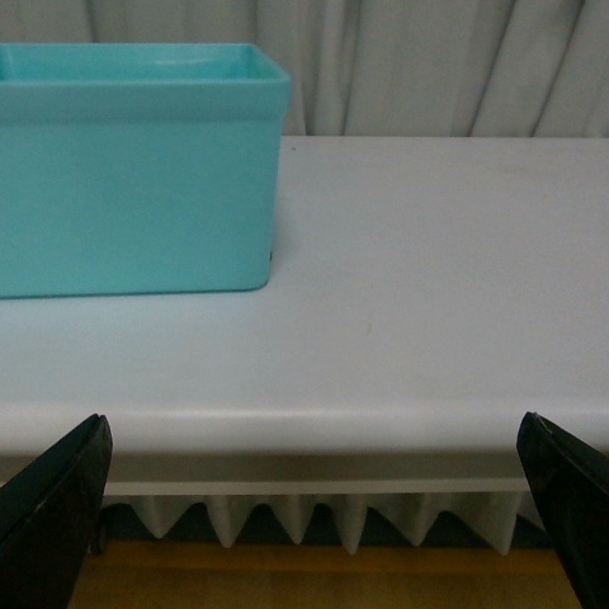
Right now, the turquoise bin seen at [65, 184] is 20 centimeters from the gripper tips.
